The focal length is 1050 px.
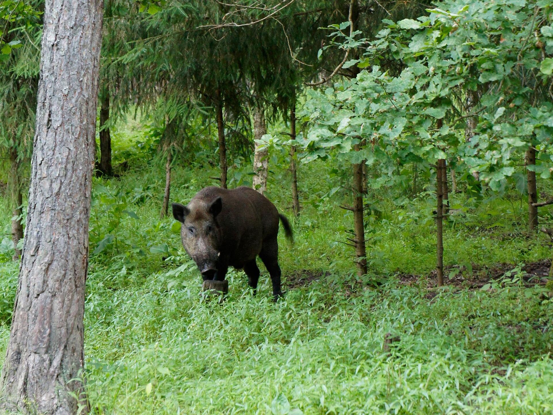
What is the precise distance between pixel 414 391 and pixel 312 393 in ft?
2.45

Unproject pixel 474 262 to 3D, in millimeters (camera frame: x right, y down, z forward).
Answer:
(3337, 920, 17766)

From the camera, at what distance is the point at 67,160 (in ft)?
27.2

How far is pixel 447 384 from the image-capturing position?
770cm

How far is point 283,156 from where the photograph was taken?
26156mm

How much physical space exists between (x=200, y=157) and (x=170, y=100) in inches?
606

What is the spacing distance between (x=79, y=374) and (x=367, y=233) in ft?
34.5

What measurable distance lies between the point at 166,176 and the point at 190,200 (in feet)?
33.4

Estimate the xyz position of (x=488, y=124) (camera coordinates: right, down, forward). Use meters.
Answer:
(1.57, -0.61, 7.82)

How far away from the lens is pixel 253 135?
30469 millimetres

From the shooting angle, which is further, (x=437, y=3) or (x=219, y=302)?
(x=219, y=302)

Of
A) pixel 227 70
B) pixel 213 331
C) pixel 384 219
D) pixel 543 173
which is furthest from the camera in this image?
pixel 384 219

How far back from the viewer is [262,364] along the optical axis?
31.0 feet

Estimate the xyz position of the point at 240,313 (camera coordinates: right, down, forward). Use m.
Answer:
(-0.42, 1.23, 12.27)

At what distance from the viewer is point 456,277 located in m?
16.6

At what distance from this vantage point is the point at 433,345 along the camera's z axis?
31.3 ft

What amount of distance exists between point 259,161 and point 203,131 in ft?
9.24

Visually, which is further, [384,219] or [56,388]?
[384,219]

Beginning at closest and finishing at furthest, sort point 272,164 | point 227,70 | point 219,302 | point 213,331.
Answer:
point 213,331, point 219,302, point 227,70, point 272,164

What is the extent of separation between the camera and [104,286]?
53.9 feet

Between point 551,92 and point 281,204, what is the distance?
18187 millimetres

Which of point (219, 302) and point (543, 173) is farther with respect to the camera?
point (219, 302)

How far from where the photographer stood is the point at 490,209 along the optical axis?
24.2 meters
